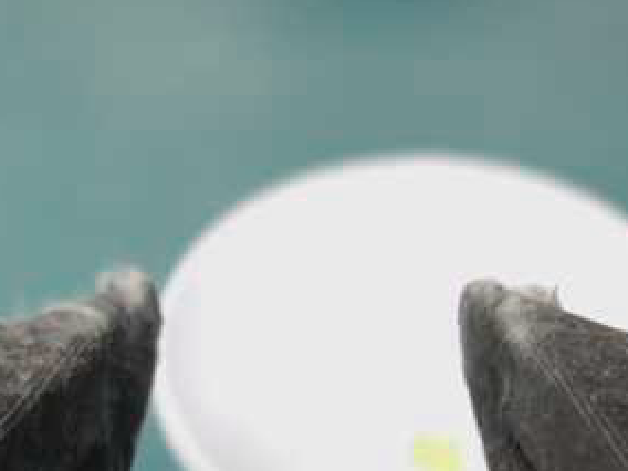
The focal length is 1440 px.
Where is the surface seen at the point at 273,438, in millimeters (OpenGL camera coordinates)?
(-12, -59, -419)

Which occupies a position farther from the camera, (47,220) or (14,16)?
(14,16)

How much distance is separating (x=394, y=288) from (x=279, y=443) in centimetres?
6.7

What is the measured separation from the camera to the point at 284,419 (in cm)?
42.7

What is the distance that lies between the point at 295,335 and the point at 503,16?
0.733 ft

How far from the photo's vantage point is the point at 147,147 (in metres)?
0.547

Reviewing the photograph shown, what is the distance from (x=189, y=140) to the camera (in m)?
0.550

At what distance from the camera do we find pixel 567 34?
0.600m

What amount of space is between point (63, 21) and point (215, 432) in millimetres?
271

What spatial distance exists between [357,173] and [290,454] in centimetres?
9.1

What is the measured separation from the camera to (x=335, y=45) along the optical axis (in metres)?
0.595

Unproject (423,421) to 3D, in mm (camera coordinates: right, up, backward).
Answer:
(33, -56, -434)

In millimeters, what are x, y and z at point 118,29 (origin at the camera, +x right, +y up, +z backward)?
(-82, 86, -603)

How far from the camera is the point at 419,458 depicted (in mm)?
410

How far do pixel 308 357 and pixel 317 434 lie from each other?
0.089ft

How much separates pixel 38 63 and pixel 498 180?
0.222 metres

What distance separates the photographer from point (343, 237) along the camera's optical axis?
45.2cm

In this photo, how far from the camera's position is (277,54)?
59.1cm

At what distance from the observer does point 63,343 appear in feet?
0.419
